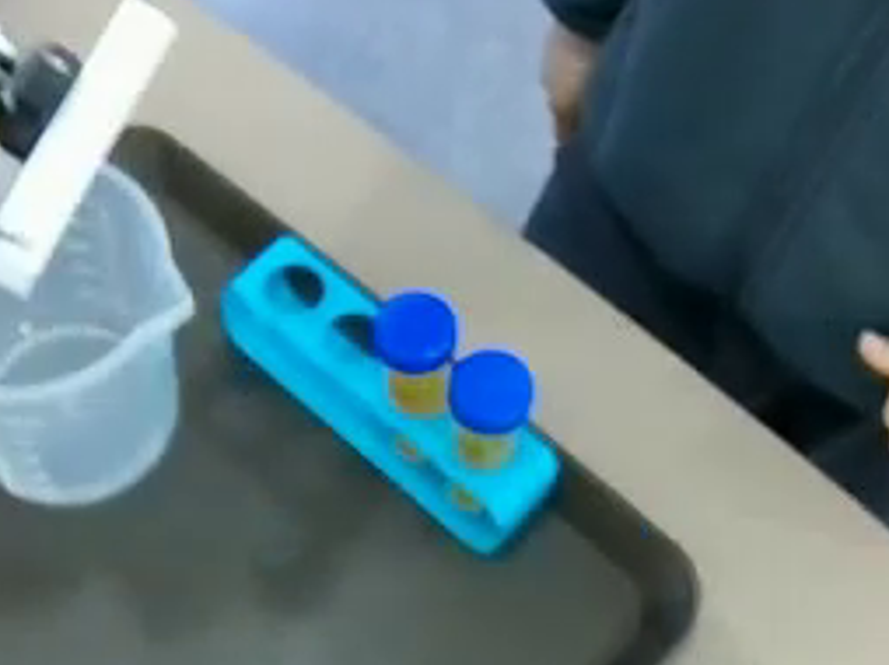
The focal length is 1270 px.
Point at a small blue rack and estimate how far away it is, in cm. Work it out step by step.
Pixel: (292, 309)
Opposite edges: (245, 269), (530, 512)
Size in pixels = √((530 - 245)² + (512 - 269)²) = 375 px
Actual size ≈ 17.1 cm
Distance = focal length × actual size / size in pixels = 1270 × 17.1 / 375 = 57.9 cm
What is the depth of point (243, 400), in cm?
62.2
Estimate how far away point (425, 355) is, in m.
0.501
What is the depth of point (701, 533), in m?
0.596
